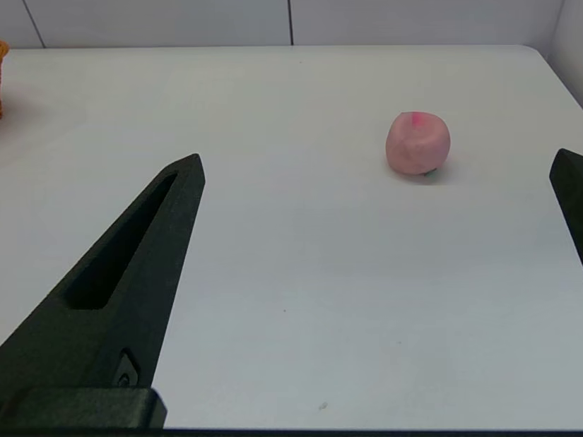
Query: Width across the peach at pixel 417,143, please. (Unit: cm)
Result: 5.7 cm
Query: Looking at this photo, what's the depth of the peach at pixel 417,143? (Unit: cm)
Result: 39.3 cm
